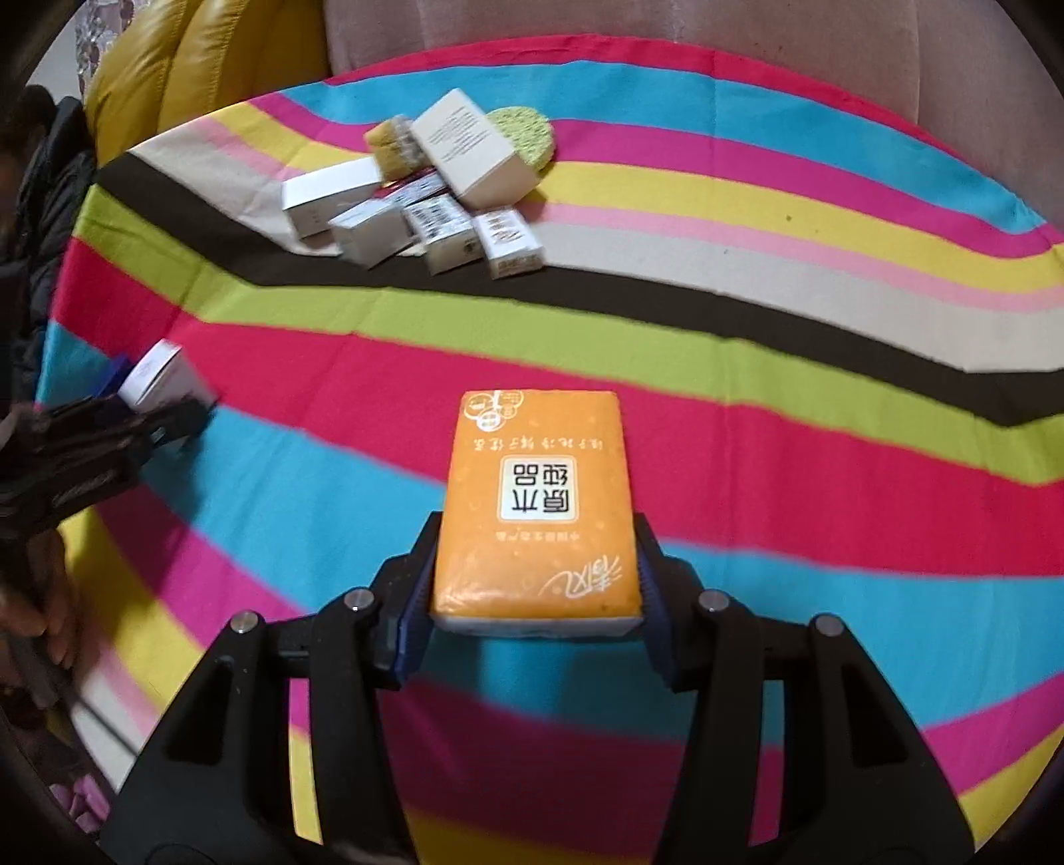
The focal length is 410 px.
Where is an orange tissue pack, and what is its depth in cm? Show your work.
Position in the image: (537, 535)
Opposite edges: (444, 512), (632, 515)
Span in pixels = √((632 − 444)² + (515 − 512)²) = 188 px
True span ≈ 5.1 cm
Distance from the camera = focal length × true span ÷ span in pixels = 410 × 5.1 ÷ 188 = 11.1 cm
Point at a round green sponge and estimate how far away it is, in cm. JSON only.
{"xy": [526, 127], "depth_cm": 27.9}
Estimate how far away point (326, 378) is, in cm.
18.5
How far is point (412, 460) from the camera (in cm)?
15.2
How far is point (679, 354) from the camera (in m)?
0.18
